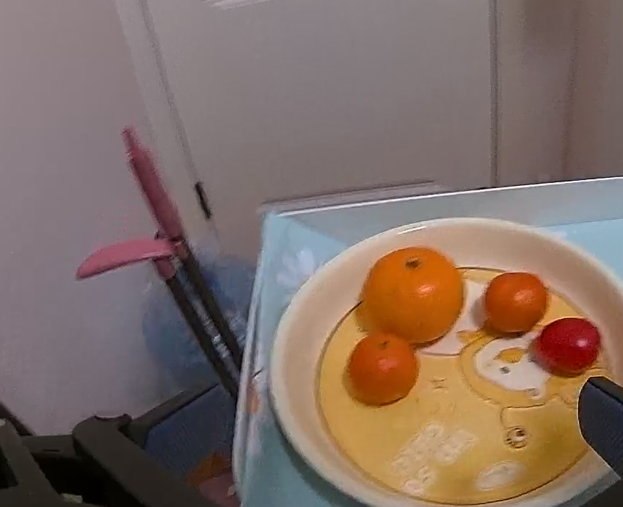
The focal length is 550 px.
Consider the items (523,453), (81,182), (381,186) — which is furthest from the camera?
(381,186)

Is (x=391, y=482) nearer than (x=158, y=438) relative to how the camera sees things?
No

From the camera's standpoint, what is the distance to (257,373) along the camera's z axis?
0.27m

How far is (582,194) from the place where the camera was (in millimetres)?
346

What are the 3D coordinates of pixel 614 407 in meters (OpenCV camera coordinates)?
(0.066, 0.034, 0.104)

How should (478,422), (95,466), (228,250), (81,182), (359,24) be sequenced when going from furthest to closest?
1. (228,250)
2. (359,24)
3. (81,182)
4. (478,422)
5. (95,466)

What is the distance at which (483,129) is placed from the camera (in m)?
1.26

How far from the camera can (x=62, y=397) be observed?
2.664 ft

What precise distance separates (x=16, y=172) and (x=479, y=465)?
786 millimetres

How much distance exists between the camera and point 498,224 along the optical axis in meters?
0.33

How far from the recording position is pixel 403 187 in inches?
54.65

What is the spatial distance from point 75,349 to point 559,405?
0.83m

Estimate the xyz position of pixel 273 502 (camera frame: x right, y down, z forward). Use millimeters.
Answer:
(-21, 117, 241)

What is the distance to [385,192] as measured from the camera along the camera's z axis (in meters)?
1.40

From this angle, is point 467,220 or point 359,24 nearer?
point 467,220

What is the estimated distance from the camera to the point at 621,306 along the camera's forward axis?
264 mm

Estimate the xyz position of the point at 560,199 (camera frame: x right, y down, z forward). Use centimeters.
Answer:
(17.2, -3.8, 35.0)

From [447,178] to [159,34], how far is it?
79.2cm

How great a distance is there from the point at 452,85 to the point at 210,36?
56.3 centimetres

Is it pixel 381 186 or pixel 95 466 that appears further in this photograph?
pixel 381 186

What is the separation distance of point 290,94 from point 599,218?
0.97 meters

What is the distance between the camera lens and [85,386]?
88.6cm

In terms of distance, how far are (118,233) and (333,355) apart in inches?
35.10
